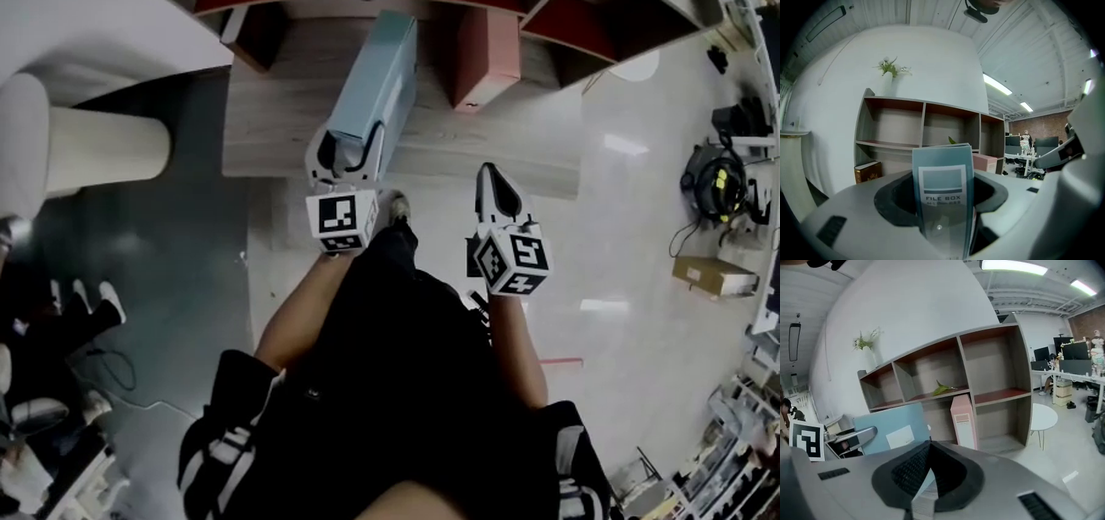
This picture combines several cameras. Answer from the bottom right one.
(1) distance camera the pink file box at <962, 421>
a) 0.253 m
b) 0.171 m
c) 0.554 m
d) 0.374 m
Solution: a
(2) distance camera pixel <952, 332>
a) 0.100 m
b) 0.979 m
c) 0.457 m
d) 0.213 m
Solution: c
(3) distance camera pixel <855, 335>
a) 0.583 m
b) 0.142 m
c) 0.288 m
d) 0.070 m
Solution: a
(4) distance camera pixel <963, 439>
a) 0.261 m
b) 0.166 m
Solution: a
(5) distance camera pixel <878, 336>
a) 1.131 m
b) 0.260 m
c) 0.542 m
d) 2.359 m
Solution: c
